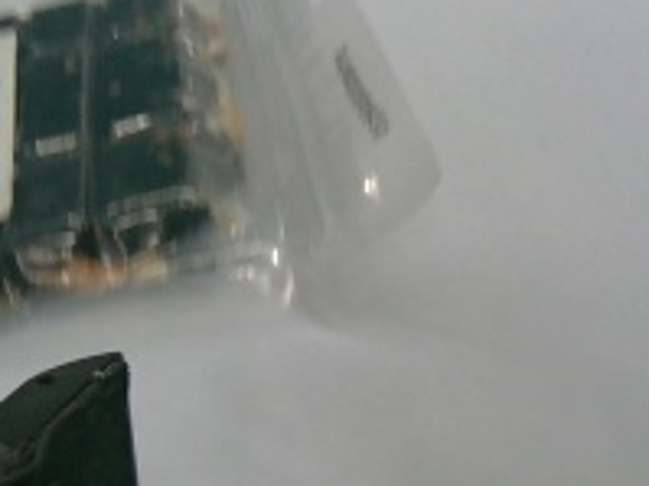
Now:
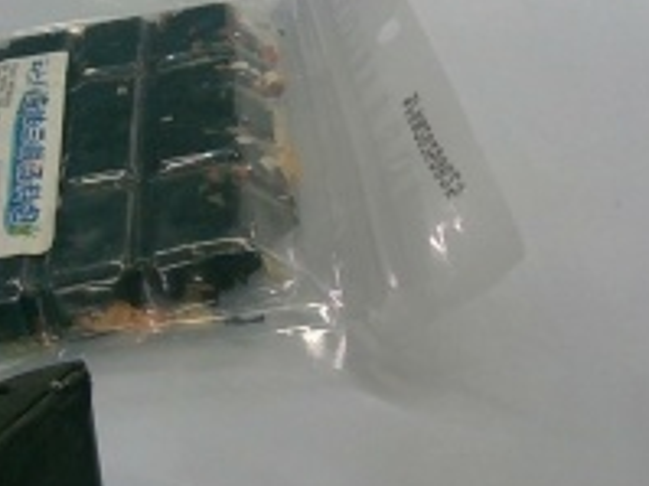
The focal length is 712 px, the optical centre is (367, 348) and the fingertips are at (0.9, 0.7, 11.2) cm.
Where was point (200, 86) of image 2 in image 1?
[145, 59]
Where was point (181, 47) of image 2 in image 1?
[125, 25]
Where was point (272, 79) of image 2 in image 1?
[214, 50]
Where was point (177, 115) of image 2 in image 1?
[125, 87]
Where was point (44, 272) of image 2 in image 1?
[4, 236]
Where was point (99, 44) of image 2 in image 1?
[46, 27]
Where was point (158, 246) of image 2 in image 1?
[111, 206]
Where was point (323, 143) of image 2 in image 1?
[264, 102]
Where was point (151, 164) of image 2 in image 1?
[101, 132]
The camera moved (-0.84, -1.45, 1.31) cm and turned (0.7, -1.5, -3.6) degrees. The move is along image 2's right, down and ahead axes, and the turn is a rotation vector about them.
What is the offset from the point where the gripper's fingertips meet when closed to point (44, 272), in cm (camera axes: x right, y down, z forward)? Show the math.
Match in image 1: (4, 236)
Lens distortion: small
With the camera's turn undone = (4, 236) rotated by (-0.7, 1.5, 3.6) degrees = (35, 225)
Parallax in y = 225 - 272 = -47 px
Pixels from centre = 225 - 348 = -123 px
Depth = (focal length · move down - pixels from centre · move ahead) / parallax = (712 · (-1.45) - (-123) · 1.31) / (-47) = (-1032.4 - (-161.13)) / (-47) = -871.27 / (-47) = 18.5 cm
Right of the camera = (x - centre x) · depth / focal length = (44 - 367) · 18.5 / 712 = -8.4 cm
Down from the camera = (y - centre y) · depth / focal length = (272 - 348) · 18.5 / 712 = -2.0 cm
Offset = (right, down, depth) - fingertips = (-8.4, -2.0, 18.5) - (0.9, 0.7, 11.2) = (-9.3, -2.7, 7.3) cm
Between the fingers? no
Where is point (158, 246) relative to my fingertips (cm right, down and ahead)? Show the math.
Match in image 1: (111, 206)
Lens distortion: small
With the camera's turn undone = (111, 206) rotated by (-0.7, 1.5, 3.6) degrees = (141, 201)
Parallax in y = 201 - 246 = -45 px
Pixels from centre = 201 - 348 = -147 px
Depth = (focal length · move down - pixels from centre · move ahead) / parallax = (712 · (-1.45) - (-147) · 1.31) / (-45) = (-1032.4 - (-192.57)) / (-45) = -839.83 / (-45) = 18.7 cm
Right of the camera = (x - centre x) · depth / focal length = (158 - 367) · 18.7 / 712 = -5.5 cm
Down from the camera = (y - centre y) · depth / focal length = (246 - 348) · 18.7 / 712 = -2.7 cm
Offset = (right, down, depth) - fingertips = (-5.5, -2.7, 18.7) - (0.9, 0.7, 11.2) = (-6.4, -3.4, 7.5) cm
Between the fingers? no
